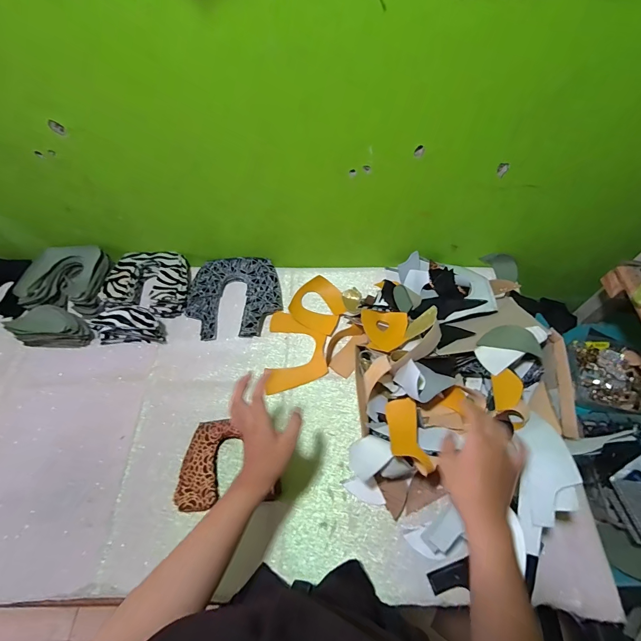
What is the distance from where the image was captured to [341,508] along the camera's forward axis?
0.579 meters

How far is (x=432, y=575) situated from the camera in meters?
0.526

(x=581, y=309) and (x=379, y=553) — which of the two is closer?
(x=379, y=553)

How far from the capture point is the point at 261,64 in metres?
0.462

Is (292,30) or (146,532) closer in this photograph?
(292,30)

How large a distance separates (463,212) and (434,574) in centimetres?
60.2

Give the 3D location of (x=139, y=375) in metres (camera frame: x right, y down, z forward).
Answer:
(-0.348, 0.104, 0.710)

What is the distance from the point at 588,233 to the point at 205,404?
0.849 metres

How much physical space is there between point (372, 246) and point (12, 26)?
62.7 centimetres

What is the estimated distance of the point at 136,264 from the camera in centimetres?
78.8

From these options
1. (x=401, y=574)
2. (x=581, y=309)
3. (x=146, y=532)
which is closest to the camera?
(x=401, y=574)

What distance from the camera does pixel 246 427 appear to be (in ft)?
1.511

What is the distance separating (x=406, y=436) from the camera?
500 mm

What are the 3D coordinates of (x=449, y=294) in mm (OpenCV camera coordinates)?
(272, -55, 697)

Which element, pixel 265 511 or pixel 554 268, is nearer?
pixel 265 511

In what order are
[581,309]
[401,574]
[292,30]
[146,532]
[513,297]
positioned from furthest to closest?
[581,309] > [513,297] > [146,532] > [401,574] > [292,30]

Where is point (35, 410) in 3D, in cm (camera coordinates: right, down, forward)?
(-51.9, 16.3, 68.8)

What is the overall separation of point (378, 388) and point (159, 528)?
415mm

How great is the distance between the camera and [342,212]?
675mm

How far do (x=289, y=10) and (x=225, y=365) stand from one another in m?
0.578

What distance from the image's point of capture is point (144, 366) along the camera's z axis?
718 millimetres

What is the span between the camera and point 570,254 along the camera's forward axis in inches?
28.64

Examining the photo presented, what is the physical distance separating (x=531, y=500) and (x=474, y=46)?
0.594 m
